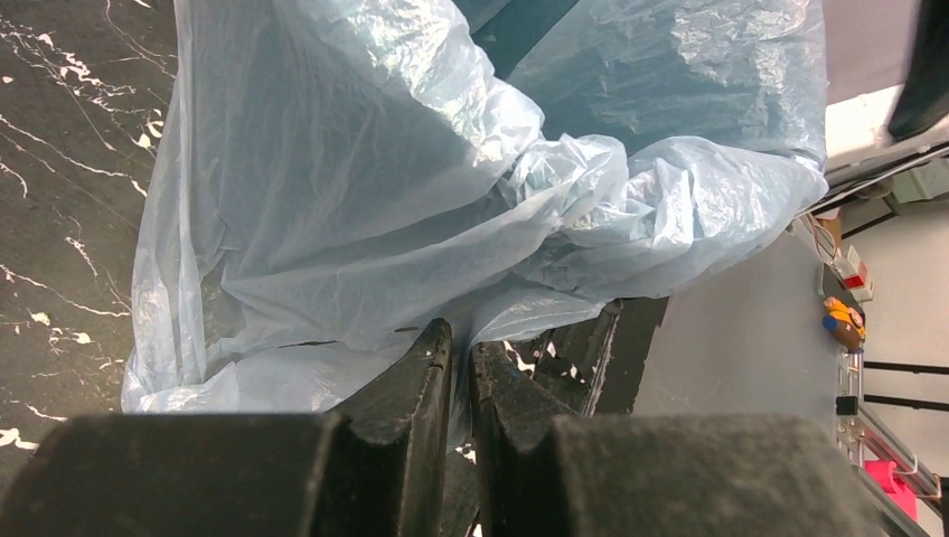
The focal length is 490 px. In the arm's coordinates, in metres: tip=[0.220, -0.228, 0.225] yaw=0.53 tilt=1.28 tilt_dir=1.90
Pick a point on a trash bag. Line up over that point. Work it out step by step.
Trash bag: pixel (370, 206)
Where the gripper would land: (458, 330)
Error right in the picture ~ -0.035 m
Error up in the picture ~ 0.029 m
Picture right, in the arm's axes = (cos(yaw), sin(yaw)) = (cos(0.53), sin(0.53)) = (0.863, 0.506)
Picture up, in the arm's axes = (-sin(yaw), cos(yaw)) = (-0.506, 0.863)
Move = error right * picture right + error up * picture up = -0.035 * (0.863, 0.506) + 0.029 * (-0.506, 0.863) = (-0.045, 0.007) m
New position = tip + move = (0.220, -0.228) + (-0.045, 0.007) = (0.175, -0.221) m
Distance to move = sqrt((-0.045)**2 + 0.007**2) = 0.046 m
Already lined up (within 0.02 m)? 0.046 >= 0.02, so no
